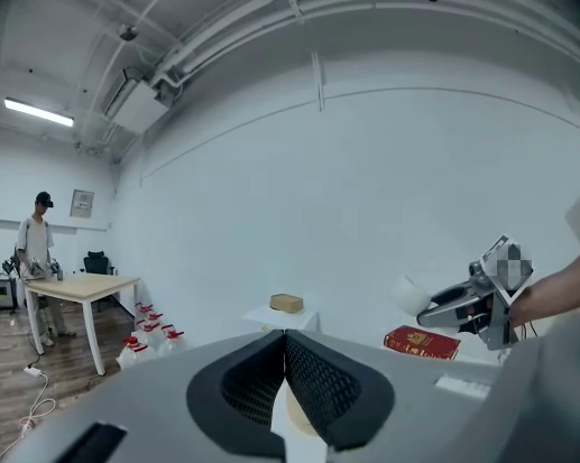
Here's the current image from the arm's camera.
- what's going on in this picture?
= a wide-angle view past black gripper fingers shows a white-walled room where someone's arm at the right works a handheld gripper holding a white object, while a person in a cap stands at a table on the left.
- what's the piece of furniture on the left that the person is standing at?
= a wooden-topped table with white legs
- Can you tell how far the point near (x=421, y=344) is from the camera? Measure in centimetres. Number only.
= 49
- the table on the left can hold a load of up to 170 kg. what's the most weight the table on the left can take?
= 170 kg
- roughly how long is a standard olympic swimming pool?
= 50 metres
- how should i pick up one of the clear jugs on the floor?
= by its red handle, keeping it upright
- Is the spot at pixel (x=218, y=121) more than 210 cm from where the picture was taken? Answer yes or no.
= no
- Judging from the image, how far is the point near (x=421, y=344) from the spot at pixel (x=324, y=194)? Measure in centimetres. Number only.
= 85
